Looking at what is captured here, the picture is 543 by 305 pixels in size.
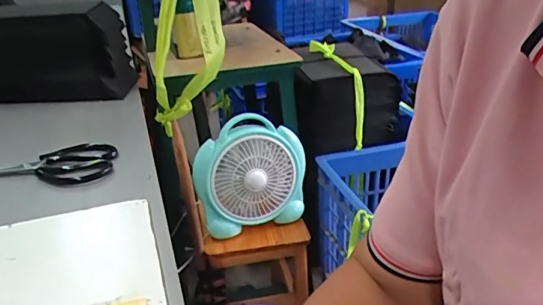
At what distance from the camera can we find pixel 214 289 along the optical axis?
100.3 cm

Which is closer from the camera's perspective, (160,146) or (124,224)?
(124,224)

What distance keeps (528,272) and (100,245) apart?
485mm

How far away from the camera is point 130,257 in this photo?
0.599 m

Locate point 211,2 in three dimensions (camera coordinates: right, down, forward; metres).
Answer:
(-0.126, -0.313, 0.980)

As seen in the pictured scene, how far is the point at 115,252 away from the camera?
1.938 feet

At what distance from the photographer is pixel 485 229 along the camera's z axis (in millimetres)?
261

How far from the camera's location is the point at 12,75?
2.791 ft

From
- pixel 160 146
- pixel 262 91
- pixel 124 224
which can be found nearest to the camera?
pixel 124 224

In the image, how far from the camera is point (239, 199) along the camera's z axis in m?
0.978

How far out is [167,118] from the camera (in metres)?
1.036

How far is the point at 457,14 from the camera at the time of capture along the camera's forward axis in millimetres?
276

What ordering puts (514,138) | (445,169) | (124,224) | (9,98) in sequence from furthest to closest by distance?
(9,98) → (124,224) → (445,169) → (514,138)

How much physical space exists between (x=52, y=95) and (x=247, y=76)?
401 mm

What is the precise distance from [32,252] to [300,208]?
0.600 meters

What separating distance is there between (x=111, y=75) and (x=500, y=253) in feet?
2.639

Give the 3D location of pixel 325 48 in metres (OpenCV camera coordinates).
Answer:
(0.155, -0.299, 1.357)

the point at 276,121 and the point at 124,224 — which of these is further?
the point at 276,121

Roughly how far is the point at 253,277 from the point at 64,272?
0.877 meters

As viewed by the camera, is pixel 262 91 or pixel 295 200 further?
pixel 262 91

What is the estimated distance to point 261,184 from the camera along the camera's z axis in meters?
0.986

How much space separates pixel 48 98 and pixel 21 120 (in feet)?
0.227

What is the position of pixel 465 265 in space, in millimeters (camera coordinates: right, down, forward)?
(116, 68, 282)
